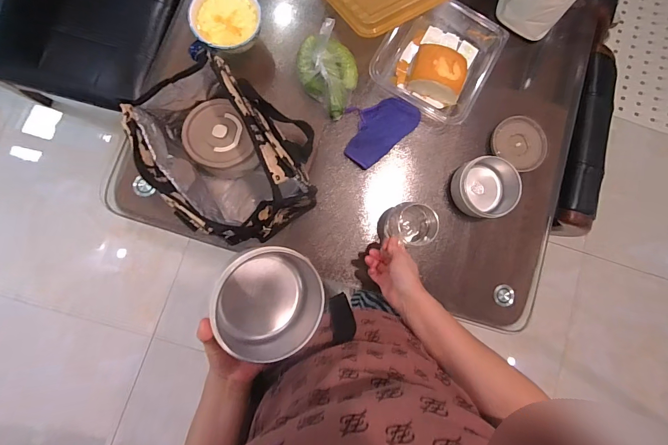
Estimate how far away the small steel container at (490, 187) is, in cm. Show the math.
Edges: (449, 187), (522, 187)
True size ~ 14.7 cm
Size in the image = 522 - 449 = 73 px
Focal length ~ 350 px
Depth = focal length * true size / size in the image = 350 * 14.7 / 73 = 70.5 cm
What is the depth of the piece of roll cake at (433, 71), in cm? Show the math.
Edges: (411, 62), (464, 84)
True size ~ 11.5 cm
Size in the image = sqrt((464 - 411)**2 + (84 - 62)**2) = 57 px
Depth = focal length * true size / size in the image = 350 * 11.5 / 57 = 70.6 cm
